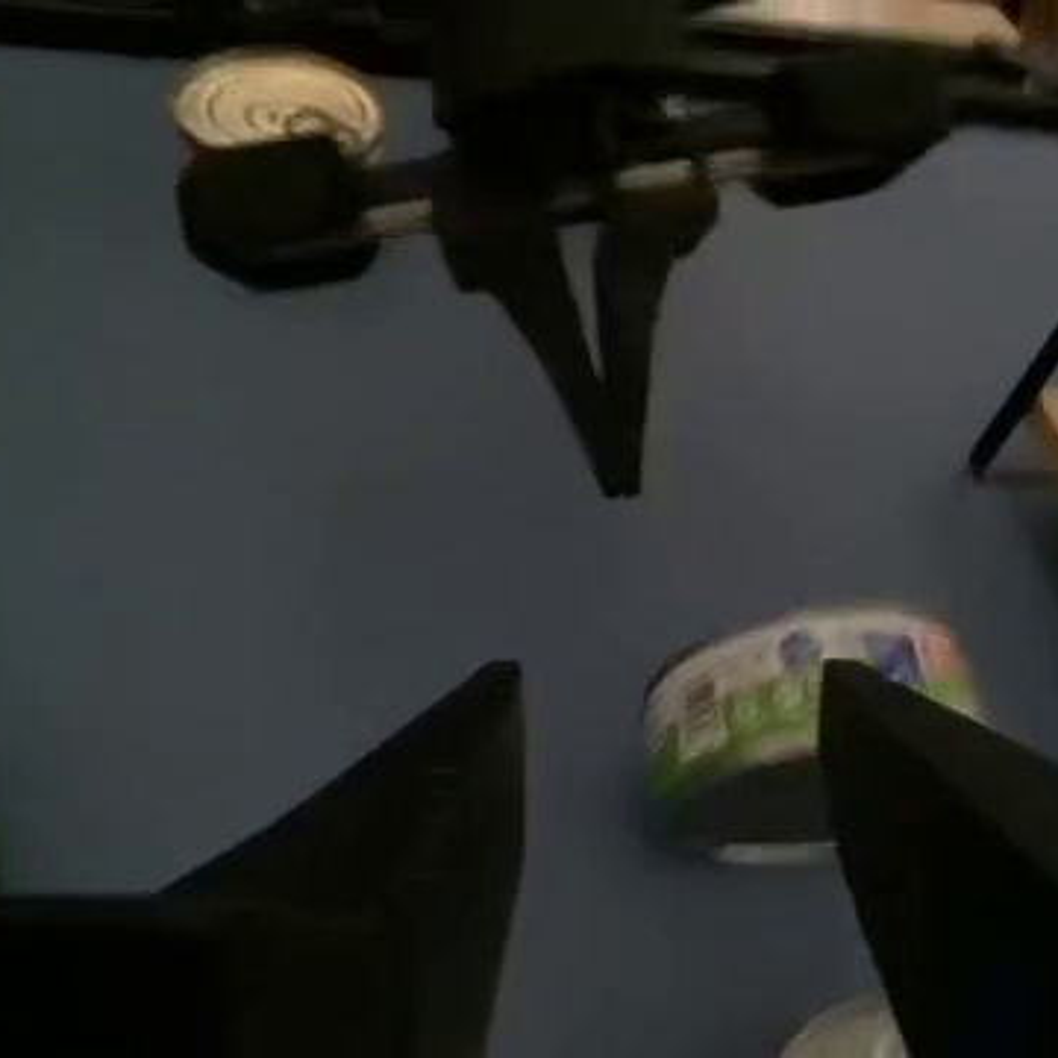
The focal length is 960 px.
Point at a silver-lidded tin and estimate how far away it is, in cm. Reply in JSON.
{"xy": [263, 92], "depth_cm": 39.3}
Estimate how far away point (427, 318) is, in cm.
38.8
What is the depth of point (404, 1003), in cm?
6.1
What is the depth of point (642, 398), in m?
0.252
